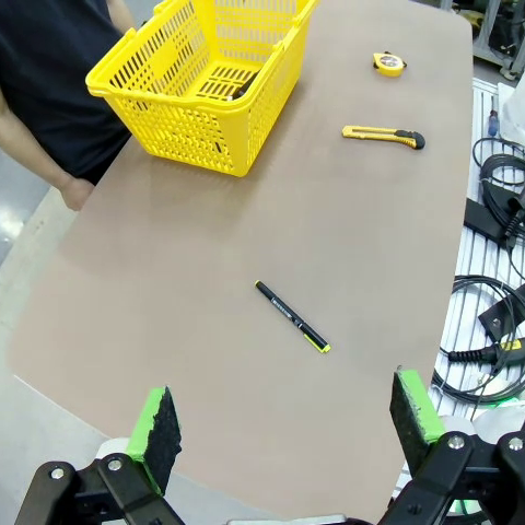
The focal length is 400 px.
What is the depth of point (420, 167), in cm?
60.8
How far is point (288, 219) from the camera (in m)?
0.583
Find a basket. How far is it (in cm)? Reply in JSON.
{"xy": [175, 76], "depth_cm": 66.1}
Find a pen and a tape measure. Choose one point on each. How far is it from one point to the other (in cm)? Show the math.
Pen: at (282, 306), depth ≈ 51.9 cm
Tape measure: at (388, 65), depth ≈ 70.0 cm
Offset in the image plane ≈ 51.5 cm
Depth offset = 70.0 - 51.9 = 18.1 cm
Distance = √(offset in the image plane² + depth offset²) = √(51.5² + 18.1²) = 54.6 cm
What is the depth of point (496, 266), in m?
0.678
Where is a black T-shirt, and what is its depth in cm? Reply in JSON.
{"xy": [36, 48], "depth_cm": 56.9}
